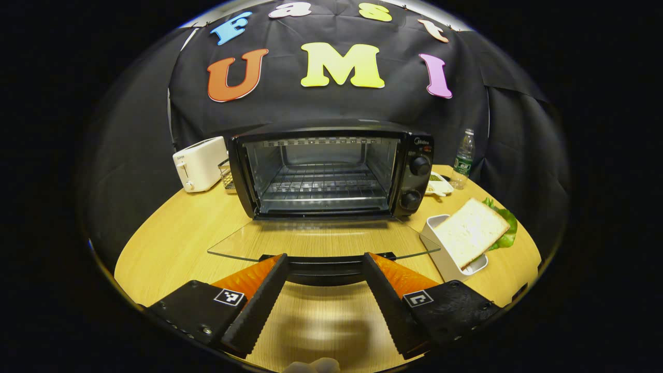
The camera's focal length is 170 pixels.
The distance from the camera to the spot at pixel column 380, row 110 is 56.0 centimeters.
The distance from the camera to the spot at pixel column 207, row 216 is 31.3 centimeters.
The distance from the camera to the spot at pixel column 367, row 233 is 27.8 centimeters.
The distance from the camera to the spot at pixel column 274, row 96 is 51.9 centimeters.
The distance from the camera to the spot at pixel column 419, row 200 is 25.3 centimeters.
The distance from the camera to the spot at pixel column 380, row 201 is 29.3 centimeters.
